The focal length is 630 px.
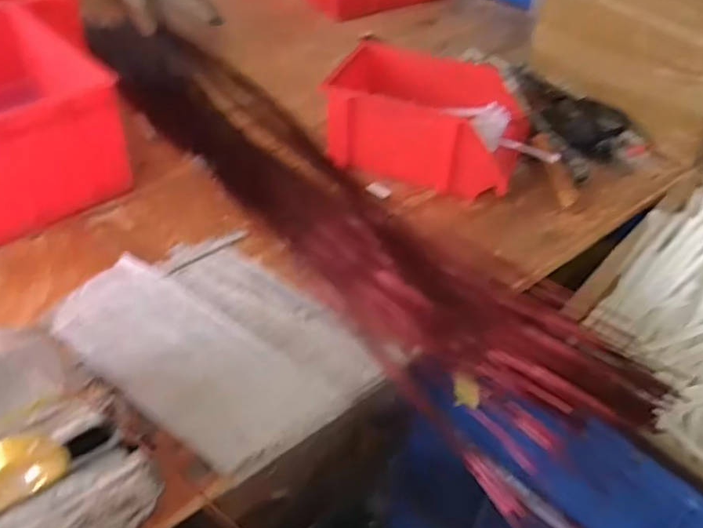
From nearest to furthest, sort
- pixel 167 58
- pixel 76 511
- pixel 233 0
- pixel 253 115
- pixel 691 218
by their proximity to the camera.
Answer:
pixel 76 511, pixel 691 218, pixel 253 115, pixel 167 58, pixel 233 0

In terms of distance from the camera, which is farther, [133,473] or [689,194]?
[689,194]

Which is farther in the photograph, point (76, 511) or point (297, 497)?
point (297, 497)

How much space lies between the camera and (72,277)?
665mm

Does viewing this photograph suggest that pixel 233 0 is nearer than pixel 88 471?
No

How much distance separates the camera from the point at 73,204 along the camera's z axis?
2.358ft

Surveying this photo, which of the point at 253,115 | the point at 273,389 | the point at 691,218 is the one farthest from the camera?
the point at 253,115

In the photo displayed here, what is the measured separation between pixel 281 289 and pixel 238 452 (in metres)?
0.199

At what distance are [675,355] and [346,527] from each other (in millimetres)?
752

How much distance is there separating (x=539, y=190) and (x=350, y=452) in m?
0.687

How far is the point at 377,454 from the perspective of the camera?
124.9 cm

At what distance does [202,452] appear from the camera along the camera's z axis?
1.698 feet

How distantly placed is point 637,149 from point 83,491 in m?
0.799

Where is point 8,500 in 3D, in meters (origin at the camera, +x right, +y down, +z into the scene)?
(-0.192, 0.132, 0.352)

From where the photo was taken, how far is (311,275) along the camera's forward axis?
2.243 ft

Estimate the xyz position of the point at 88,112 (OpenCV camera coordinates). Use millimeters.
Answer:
(-282, -162, 675)

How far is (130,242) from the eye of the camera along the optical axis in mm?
702

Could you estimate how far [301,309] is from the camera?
0.648 metres

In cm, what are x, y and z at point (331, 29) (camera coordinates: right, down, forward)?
(-3.7, -42.9, 116.0)

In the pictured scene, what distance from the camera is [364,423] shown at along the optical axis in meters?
1.254

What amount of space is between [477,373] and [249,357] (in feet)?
0.712

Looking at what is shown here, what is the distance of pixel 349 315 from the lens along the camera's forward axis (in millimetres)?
649

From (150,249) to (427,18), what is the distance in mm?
793
